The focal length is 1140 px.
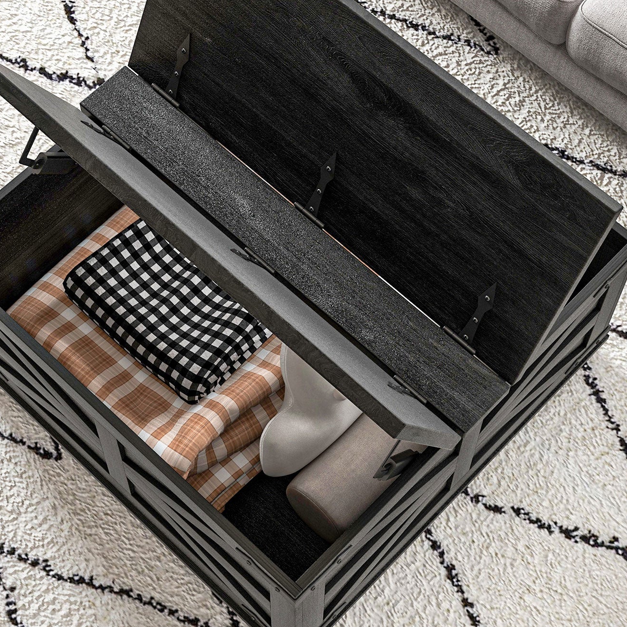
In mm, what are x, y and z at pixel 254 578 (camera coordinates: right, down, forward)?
(-76, 340, 1484)

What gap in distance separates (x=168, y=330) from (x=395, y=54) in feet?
1.82

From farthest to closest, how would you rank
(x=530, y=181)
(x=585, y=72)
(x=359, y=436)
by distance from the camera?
1. (x=585, y=72)
2. (x=359, y=436)
3. (x=530, y=181)

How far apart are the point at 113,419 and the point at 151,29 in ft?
1.79

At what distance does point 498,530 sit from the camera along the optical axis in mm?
1823

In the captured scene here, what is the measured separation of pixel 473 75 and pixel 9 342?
108 centimetres

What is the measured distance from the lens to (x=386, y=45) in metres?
1.38

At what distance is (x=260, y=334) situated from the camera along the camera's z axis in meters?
1.70

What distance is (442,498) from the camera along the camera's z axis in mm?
1771

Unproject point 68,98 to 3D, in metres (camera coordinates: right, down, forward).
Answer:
(-0.47, -0.41, 2.15)

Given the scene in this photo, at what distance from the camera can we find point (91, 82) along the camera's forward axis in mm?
2172

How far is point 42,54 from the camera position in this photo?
2193 millimetres

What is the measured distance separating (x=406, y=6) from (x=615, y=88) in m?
0.49

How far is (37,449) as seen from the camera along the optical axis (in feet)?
6.11

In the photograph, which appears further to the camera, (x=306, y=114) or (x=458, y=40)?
(x=458, y=40)

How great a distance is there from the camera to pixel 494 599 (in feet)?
5.81

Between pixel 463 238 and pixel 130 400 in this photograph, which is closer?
pixel 463 238

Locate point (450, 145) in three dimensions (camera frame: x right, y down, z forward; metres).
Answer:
(0.17, -0.20, 1.37)

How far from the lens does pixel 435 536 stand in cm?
181

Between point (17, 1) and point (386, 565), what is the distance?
1332mm

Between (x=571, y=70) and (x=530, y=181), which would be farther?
(x=571, y=70)

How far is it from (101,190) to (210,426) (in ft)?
1.36

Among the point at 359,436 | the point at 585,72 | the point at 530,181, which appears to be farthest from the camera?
the point at 585,72
